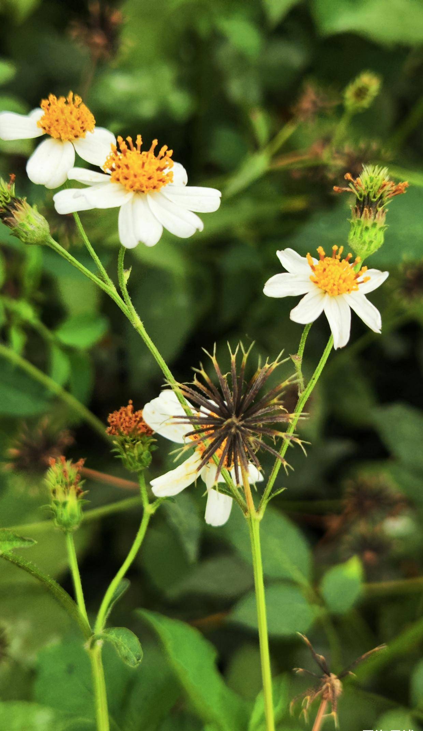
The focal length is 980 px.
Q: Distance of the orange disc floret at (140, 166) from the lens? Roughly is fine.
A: Approximately 17 centimetres.
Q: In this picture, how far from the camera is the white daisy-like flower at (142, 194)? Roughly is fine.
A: Approximately 17 centimetres.
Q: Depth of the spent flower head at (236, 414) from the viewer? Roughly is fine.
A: Approximately 16 centimetres.
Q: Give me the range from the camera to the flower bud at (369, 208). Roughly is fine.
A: Approximately 17 centimetres.
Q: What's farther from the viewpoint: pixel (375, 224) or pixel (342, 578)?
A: Pixel (342, 578).
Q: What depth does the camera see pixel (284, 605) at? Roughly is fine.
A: Approximately 22 centimetres.
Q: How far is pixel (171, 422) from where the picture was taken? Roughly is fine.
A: Approximately 17 centimetres.
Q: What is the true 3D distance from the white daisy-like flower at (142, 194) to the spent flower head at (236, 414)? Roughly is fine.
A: Approximately 4 centimetres.
